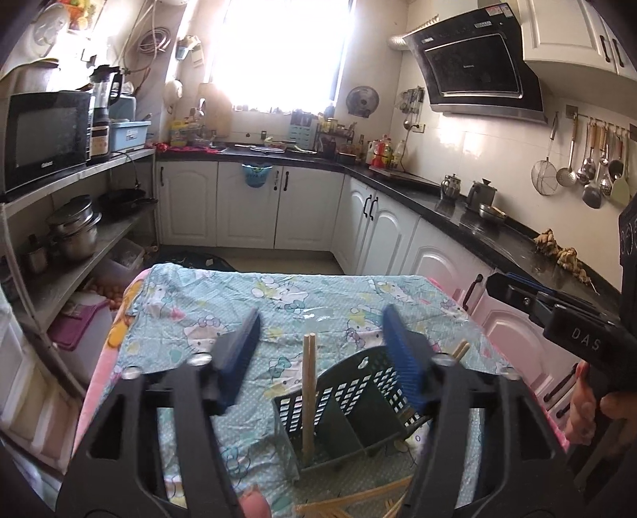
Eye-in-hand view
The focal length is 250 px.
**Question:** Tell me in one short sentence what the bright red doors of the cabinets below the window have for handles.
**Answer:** Those cabinet doors are white, not bright red, and they have dark handles.

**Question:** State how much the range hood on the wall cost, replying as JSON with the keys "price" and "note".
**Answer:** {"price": null, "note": "The photo can't show what the range hood cost."}

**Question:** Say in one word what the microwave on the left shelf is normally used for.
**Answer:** Heating

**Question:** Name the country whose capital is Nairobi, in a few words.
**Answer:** Kenya, in East Africa

**Question:** Which one is closer up, the spot at column 512, row 316 or the spot at column 360, row 412?
**Answer:** spot at column 360, row 412

